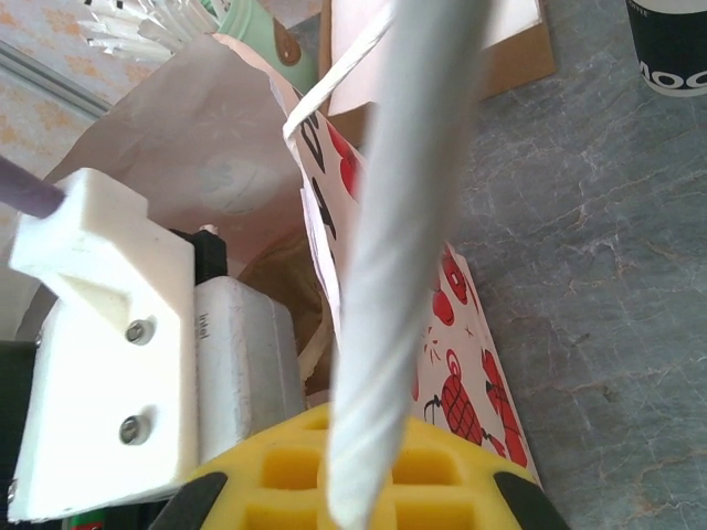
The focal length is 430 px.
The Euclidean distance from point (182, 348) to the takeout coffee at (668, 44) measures 32 centimeters.
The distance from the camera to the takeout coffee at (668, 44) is 26 centimeters.
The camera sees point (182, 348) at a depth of 9 centimeters.
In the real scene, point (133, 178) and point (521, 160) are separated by 29 centimeters, point to point.
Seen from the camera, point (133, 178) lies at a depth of 17 centimeters.
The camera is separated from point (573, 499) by 27 centimeters.
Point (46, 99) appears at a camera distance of 77 centimeters.
